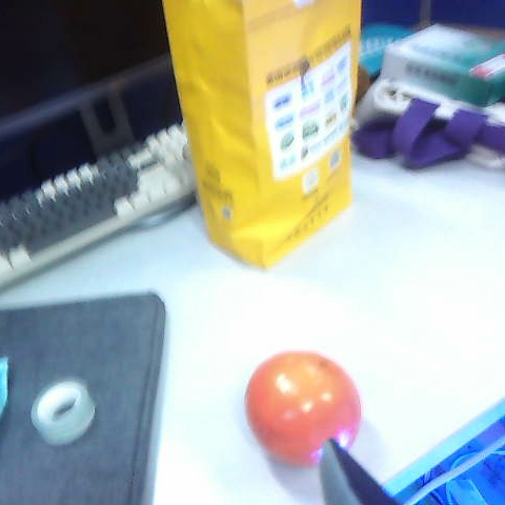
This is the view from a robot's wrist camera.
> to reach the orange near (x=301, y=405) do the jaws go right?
yes
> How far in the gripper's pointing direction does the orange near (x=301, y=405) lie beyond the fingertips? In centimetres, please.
15.2cm
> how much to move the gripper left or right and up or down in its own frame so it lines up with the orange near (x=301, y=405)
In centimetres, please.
8.1cm to the right, then 14.9cm down
